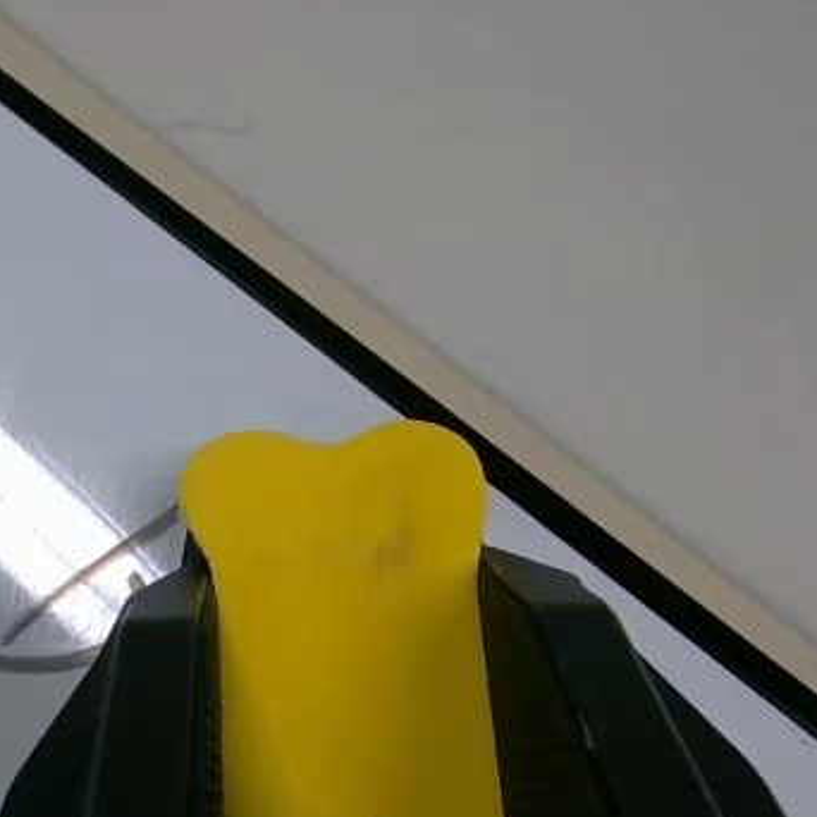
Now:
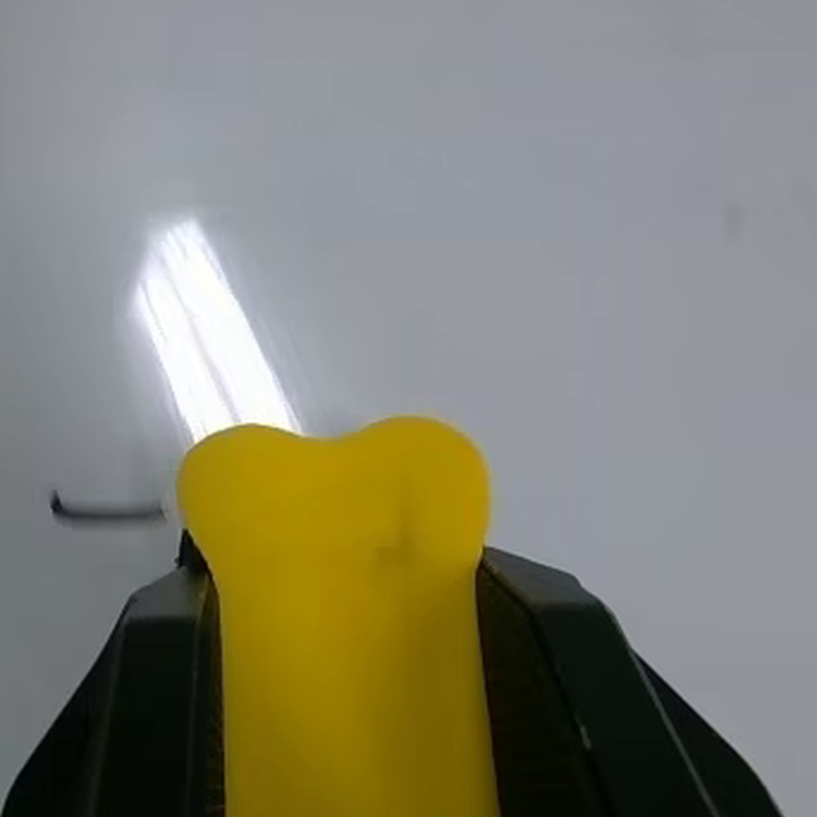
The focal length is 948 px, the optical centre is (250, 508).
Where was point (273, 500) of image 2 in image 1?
moved
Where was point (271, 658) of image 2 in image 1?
moved
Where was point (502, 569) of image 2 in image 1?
on the gripper
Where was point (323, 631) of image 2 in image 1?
moved
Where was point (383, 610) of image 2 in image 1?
moved
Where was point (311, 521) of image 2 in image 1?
moved
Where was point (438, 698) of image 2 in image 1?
moved
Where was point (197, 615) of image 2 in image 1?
on the gripper
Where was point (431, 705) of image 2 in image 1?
moved
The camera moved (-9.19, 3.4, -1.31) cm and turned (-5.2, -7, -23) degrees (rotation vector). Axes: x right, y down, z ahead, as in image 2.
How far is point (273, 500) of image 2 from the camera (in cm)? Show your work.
Match in image 1: it moved, so can't triangulate
Depth by eye ≈ 9.6 cm
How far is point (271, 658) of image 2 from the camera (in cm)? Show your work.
Match in image 1: it moved, so can't triangulate
Depth by eye ≈ 8.8 cm
